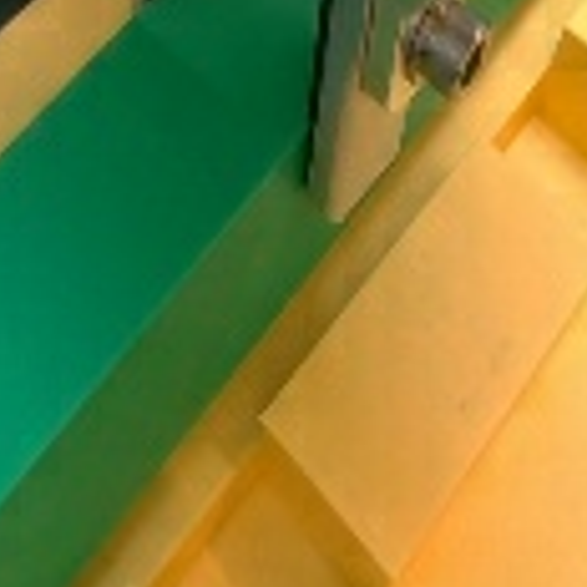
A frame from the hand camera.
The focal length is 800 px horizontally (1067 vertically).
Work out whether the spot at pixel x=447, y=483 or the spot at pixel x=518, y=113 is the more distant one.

spot at pixel x=518, y=113

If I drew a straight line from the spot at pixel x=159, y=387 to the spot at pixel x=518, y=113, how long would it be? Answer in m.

0.114

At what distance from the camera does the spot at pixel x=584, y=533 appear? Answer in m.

0.159

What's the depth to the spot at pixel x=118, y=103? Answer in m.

0.127

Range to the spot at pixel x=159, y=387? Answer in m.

0.126

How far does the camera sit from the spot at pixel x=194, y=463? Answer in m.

0.161

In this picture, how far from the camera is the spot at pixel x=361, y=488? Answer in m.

0.150

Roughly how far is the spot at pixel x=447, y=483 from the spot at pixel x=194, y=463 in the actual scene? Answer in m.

0.049

